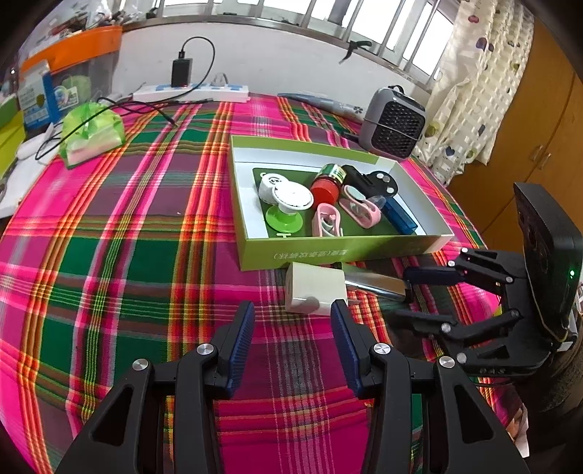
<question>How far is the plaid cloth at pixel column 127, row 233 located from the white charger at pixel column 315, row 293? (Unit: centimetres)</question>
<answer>16 cm</answer>
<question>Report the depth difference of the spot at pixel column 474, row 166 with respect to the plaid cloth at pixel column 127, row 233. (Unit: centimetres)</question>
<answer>62 cm</answer>
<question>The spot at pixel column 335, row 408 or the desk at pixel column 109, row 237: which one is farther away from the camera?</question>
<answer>The desk at pixel column 109, row 237</answer>
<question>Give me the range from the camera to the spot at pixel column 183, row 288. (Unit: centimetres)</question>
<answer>14 cm</answer>
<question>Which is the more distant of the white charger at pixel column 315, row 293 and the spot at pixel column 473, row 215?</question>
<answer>The spot at pixel column 473, row 215</answer>
